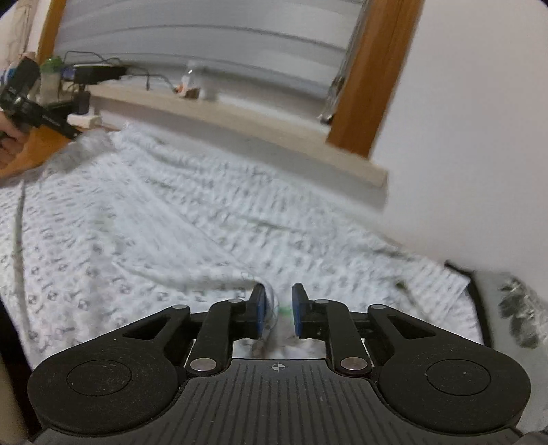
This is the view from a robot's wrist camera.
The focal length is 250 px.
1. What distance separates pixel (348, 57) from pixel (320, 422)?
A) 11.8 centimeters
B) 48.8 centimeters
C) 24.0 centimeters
B
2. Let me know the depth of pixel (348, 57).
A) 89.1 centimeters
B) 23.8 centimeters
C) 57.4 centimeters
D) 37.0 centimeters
D
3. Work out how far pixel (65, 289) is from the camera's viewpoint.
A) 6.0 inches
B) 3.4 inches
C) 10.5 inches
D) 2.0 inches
A
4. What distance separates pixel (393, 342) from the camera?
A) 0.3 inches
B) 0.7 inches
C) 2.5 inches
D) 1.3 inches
C
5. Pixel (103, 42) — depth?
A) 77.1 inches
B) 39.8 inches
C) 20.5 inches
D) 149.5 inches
C
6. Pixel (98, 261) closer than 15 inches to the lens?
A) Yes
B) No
A
